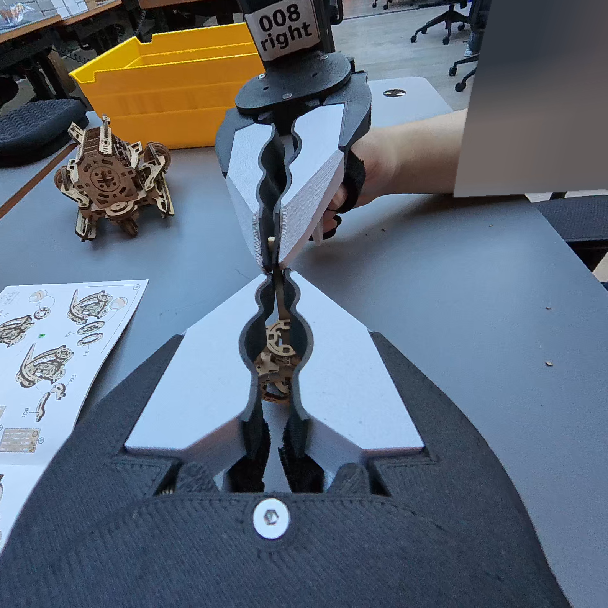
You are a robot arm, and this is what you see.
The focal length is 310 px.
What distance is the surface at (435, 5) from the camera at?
Close to 4304 millimetres.
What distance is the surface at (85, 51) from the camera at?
Close to 3099 millimetres.
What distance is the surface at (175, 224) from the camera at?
Close to 317 millimetres.
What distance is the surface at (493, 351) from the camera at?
Close to 207 millimetres.
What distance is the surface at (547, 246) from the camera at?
Close to 266 millimetres.
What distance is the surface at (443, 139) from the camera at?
Close to 263 millimetres.
